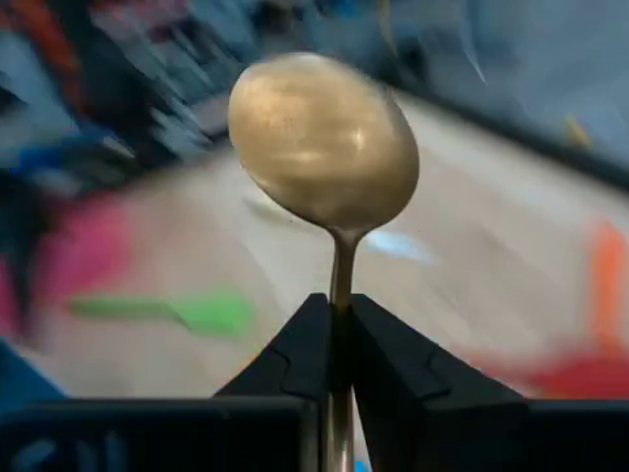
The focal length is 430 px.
Input: Quick one: depth of the gold metal spoon at pixel (325, 131) in millimeters?
Output: Approximately 99 millimeters
Input: In three-dimensional space, how far apart are the surface at (309, 198) and the gold metal spoon at pixel (325, 131) in millimeters?
Output: Approximately 16 millimeters
Input: Please compare the surface at (309, 198) and the surface at (406, 429) and say which is nearer to the camera.
Output: The surface at (406, 429)
Input: Distance between the surface at (125, 370) and the surface at (244, 295) please
Give it in millimeters.
Output: Approximately 115 millimeters
